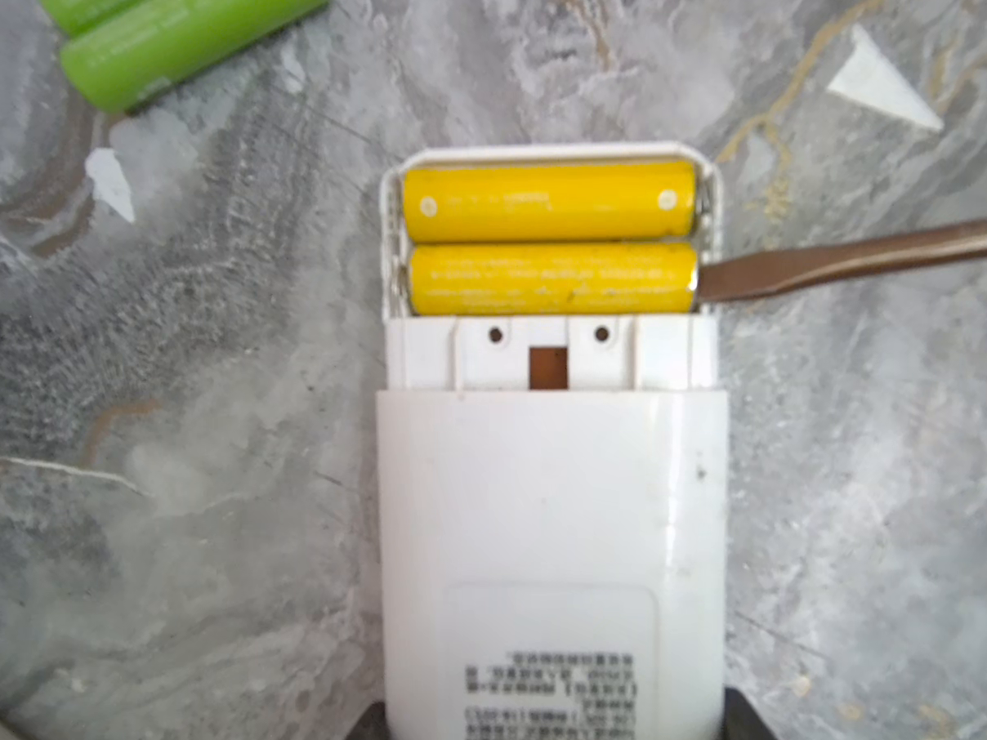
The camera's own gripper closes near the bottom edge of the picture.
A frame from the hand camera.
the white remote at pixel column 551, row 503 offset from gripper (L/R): right by 0.1 cm
